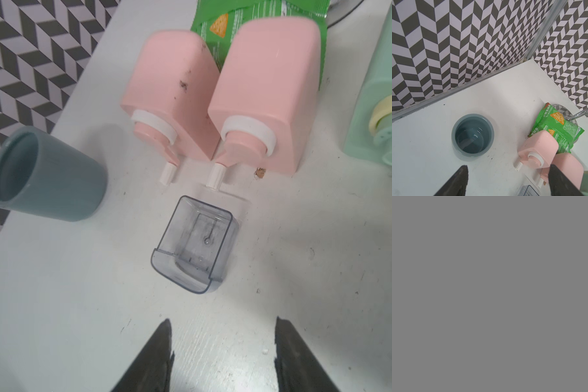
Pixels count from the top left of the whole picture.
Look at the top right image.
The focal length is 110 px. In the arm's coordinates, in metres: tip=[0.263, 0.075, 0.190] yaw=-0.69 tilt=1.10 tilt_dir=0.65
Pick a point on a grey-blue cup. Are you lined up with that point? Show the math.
Grey-blue cup: at (473, 135)
Where the gripper would land, going straight down: (468, 177)
Error right in the picture ≈ -0.004 m
Error up in the picture ≈ 0.079 m
Picture right, in the arm's axes = (cos(yaw), sin(yaw)) = (cos(-0.69), sin(-0.69)) = (0.771, -0.637)
Picture up, in the arm's axes = (-sin(yaw), cos(yaw)) = (0.637, 0.771)
Move = error right · picture right + error up · picture up = -0.004 · (0.771, -0.637) + 0.079 · (0.637, 0.771) = (0.047, 0.063) m
Goal = tip + move = (0.263, 0.075) + (0.047, 0.063) = (0.310, 0.138) m
Length of the move = √(0.047² + 0.063²) = 0.079 m
Lined up (within 0.02 m)? 0.079 ≥ 0.02, so no
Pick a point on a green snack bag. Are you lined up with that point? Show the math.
Green snack bag: at (555, 125)
Where the gripper would land, going straight down: (468, 177)
Error right in the picture ≈ 0.216 m
Error up in the picture ≈ 0.121 m
Picture right, in the arm's axes = (cos(yaw), sin(yaw)) = (cos(-0.69), sin(-0.69)) = (0.771, -0.637)
Picture up, in the arm's axes = (-sin(yaw), cos(yaw)) = (0.637, 0.771)
Move = error right · picture right + error up · picture up = 0.216 · (0.771, -0.637) + 0.121 · (0.637, 0.771) = (0.244, -0.044) m
Goal = tip + move = (0.263, 0.075) + (0.244, -0.044) = (0.507, 0.031) m
Length of the move = √(0.244² + (-0.044)²) = 0.248 m
Lined up (within 0.02 m)? 0.248 ≥ 0.02, so no
